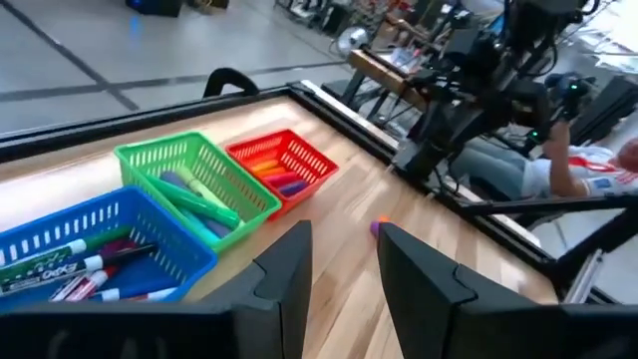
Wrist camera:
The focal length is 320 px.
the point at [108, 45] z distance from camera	2282 millimeters.
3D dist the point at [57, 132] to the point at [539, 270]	865 millimeters.
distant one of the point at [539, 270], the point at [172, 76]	The point at [172, 76].
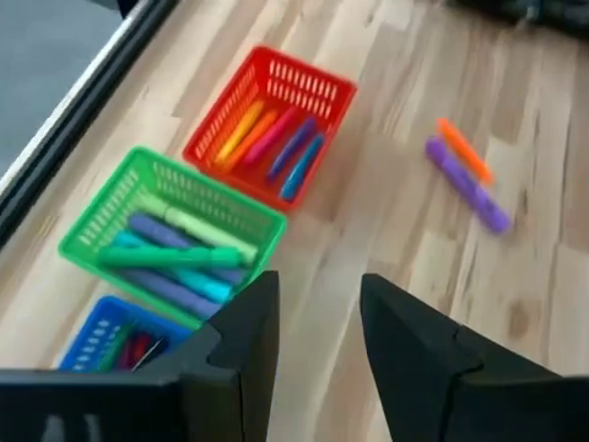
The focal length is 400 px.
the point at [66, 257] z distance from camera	302 millimeters.
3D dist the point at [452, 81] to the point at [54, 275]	480 millimeters.
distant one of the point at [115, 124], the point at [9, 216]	The point at [115, 124].
